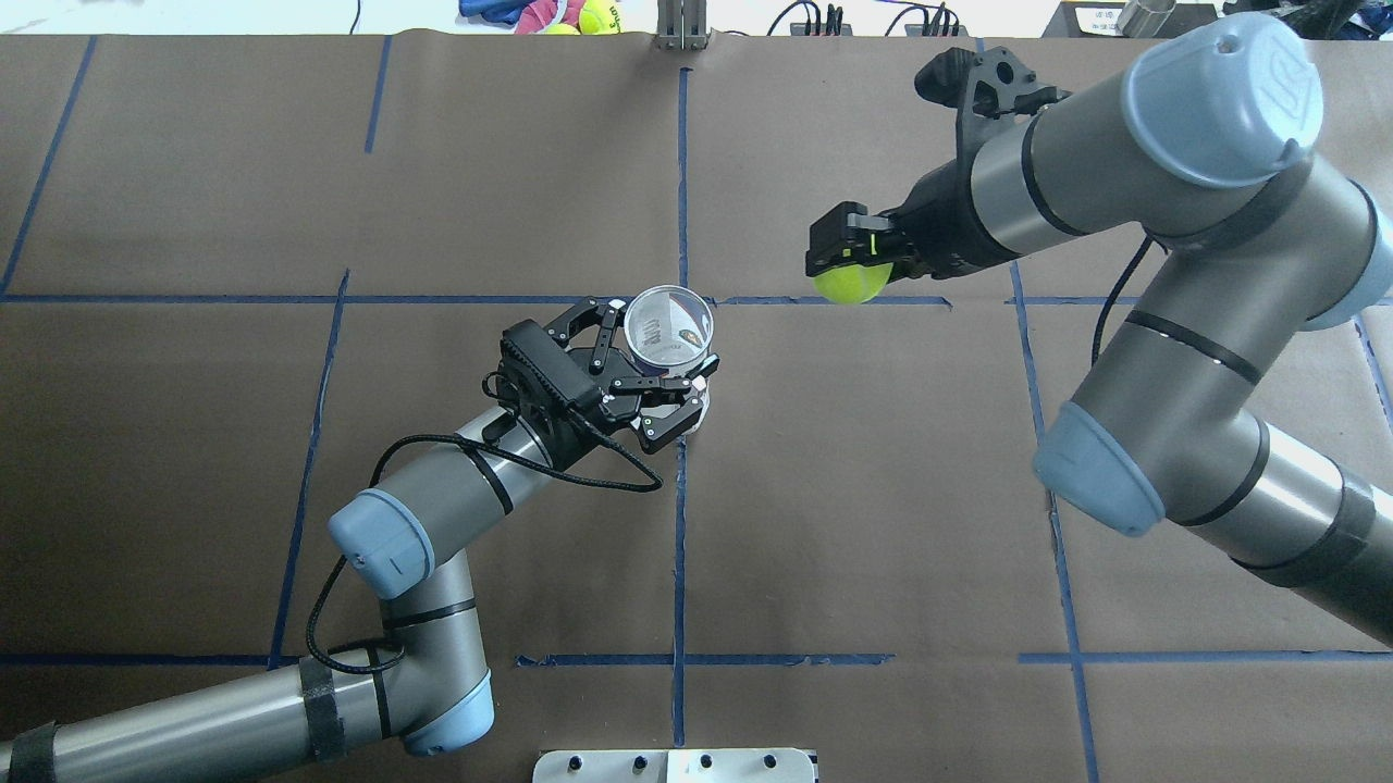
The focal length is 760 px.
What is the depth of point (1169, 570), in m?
0.791
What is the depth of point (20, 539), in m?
0.789
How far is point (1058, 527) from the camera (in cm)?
80.2
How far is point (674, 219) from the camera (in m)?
0.934
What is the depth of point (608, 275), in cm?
90.5
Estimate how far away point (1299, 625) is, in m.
0.775
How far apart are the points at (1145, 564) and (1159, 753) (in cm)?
17.9
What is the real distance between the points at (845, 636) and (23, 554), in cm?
84.7
